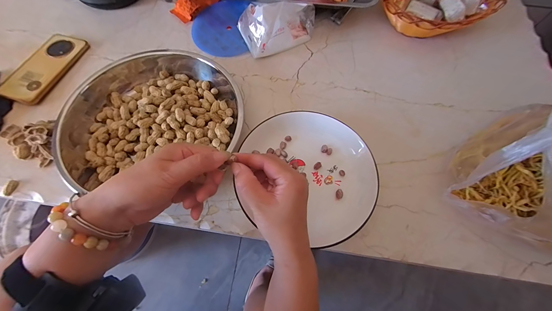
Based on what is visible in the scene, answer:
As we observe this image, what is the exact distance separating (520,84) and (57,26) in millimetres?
977

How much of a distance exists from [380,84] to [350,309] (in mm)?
667

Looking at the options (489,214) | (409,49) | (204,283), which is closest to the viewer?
(489,214)

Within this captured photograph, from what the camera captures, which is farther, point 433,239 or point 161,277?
point 161,277

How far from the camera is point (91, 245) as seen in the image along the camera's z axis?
21.6 centimetres

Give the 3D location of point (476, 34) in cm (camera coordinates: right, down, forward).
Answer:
(45.1, -27.3, 53.3)

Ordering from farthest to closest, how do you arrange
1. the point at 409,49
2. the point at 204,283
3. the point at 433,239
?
the point at 204,283 → the point at 409,49 → the point at 433,239

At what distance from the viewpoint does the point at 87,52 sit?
18.96 inches

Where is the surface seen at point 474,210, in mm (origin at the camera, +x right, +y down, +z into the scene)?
(251, 69, 298)

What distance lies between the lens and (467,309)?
2.457ft

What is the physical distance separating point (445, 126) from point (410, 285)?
60.3cm

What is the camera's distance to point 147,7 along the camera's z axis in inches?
21.35

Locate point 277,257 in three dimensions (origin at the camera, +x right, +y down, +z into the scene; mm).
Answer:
(2, 103, 240)

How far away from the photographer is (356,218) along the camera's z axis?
31.8 cm

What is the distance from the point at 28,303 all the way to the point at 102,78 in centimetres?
33.3

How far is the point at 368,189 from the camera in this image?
0.334 meters

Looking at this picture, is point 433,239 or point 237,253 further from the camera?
point 237,253

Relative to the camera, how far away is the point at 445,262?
0.328 meters

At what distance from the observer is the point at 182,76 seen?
44.0 centimetres

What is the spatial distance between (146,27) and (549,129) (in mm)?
674

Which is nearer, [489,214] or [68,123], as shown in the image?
[489,214]

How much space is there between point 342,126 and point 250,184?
0.203m

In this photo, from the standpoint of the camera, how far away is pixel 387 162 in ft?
1.284
